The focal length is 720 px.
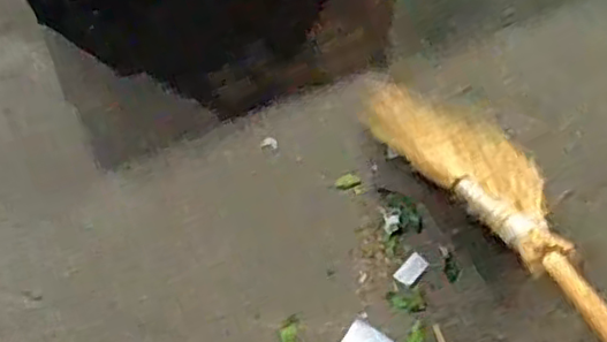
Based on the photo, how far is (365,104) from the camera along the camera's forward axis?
1.474 metres

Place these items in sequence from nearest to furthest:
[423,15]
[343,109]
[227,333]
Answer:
[227,333] → [343,109] → [423,15]

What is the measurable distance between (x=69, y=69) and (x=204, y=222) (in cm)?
46.2

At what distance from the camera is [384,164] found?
146.0cm

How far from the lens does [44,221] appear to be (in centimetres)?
137.4

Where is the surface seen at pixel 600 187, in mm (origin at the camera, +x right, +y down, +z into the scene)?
(602, 33, 1523)

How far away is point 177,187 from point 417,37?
0.641 m

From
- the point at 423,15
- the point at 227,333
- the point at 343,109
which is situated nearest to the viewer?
the point at 227,333

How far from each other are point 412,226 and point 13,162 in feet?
2.622

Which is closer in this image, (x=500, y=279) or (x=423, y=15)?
(x=500, y=279)

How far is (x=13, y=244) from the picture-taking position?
53.45 inches

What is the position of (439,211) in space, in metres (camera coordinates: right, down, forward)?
(0.263, 0.078, 1.429)

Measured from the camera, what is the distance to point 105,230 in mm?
1380

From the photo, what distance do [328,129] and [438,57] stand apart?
1.057 feet

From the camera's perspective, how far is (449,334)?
135.5cm

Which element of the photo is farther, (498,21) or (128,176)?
(498,21)

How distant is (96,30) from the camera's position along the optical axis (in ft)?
5.004

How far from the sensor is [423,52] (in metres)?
1.622

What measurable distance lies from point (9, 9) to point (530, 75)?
1.133 metres

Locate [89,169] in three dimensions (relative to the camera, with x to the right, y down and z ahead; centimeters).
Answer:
(-42.5, -0.2, 140.1)

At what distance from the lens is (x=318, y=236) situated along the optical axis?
1.408 m

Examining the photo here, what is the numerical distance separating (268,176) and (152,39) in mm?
419

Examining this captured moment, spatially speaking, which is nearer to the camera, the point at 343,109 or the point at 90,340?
the point at 90,340
